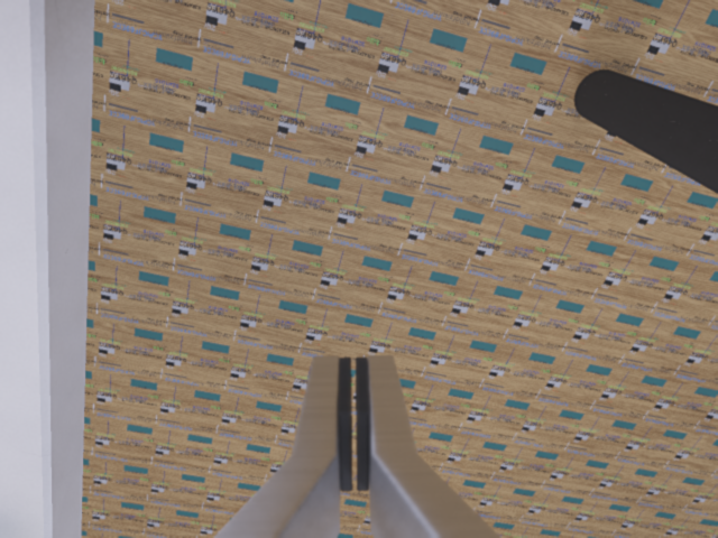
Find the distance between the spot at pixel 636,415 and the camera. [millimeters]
1347 millimeters
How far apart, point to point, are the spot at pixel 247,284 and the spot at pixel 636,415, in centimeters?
103.3 centimeters
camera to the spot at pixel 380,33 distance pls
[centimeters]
90.0 centimeters
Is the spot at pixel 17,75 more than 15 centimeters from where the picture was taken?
no
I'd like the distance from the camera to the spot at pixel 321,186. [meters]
1.029 meters
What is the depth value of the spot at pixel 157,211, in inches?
41.1 inches
